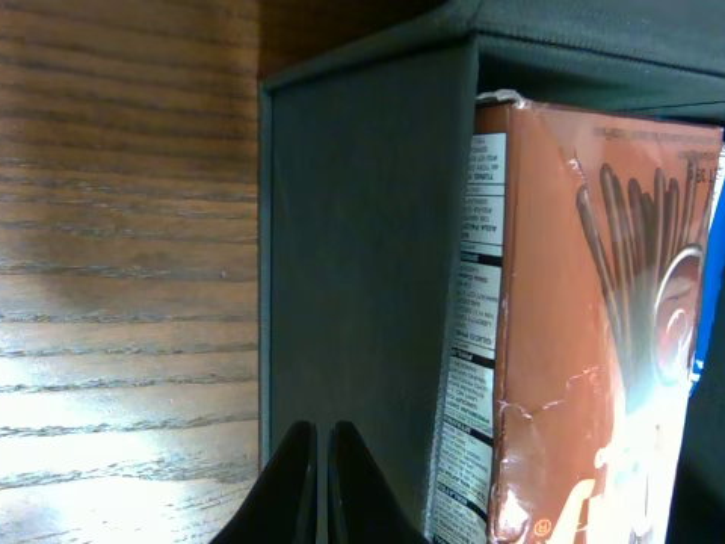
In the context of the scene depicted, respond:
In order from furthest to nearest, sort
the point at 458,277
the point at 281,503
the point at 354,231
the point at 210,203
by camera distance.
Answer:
the point at 210,203 > the point at 354,231 > the point at 458,277 > the point at 281,503

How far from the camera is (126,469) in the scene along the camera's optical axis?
0.461 feet

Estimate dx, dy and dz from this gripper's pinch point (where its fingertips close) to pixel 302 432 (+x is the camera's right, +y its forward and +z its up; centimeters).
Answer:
(-0.2, -0.9, 0.5)

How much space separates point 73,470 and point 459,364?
0.381ft

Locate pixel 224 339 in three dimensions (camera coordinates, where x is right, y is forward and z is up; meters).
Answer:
(-0.042, 0.147, -0.021)

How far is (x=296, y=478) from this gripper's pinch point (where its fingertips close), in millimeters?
26

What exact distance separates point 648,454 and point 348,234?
82 millimetres

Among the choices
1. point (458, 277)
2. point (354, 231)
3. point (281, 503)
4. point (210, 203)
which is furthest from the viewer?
point (210, 203)

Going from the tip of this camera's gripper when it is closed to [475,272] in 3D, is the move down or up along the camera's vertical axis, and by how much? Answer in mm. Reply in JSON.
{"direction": "up", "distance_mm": 34}

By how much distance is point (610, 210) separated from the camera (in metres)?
0.095

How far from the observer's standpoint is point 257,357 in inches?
6.08

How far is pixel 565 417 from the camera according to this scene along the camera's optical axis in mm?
92

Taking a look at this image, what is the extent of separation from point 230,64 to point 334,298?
0.070 m

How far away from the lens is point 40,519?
0.131m

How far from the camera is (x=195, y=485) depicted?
15.4 centimetres

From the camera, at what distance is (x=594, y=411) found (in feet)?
0.315

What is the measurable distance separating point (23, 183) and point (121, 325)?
44mm

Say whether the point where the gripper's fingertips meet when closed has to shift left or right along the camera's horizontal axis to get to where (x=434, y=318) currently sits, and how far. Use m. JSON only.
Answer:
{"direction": "right", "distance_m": 0.021}

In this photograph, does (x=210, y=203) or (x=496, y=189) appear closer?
(x=496, y=189)

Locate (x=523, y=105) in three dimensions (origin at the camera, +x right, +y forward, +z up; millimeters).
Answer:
(26, 81, 27)

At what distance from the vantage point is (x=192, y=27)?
0.122m

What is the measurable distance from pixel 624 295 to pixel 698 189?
0.111ft

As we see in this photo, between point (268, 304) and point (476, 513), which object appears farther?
point (268, 304)

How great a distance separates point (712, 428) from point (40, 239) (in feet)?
0.890

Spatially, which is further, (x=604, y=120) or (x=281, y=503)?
(x=604, y=120)

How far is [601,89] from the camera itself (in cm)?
11.2

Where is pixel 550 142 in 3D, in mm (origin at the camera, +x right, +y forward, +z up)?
(31, 84, 21)
